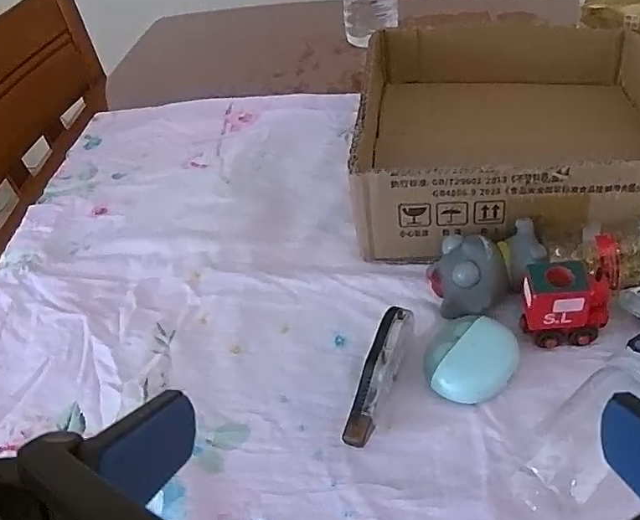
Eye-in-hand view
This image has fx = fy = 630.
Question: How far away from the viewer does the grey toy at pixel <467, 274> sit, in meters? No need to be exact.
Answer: That's 0.37 m.

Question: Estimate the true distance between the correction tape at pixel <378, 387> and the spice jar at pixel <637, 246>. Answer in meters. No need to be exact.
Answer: Around 0.19 m, point to point.

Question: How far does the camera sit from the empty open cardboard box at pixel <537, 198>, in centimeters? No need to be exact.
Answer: Looks like 38 cm.

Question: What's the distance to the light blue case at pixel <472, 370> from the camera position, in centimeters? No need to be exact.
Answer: About 34 cm from the camera.

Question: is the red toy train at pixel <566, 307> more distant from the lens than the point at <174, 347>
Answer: No

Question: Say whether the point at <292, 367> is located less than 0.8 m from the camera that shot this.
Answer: Yes

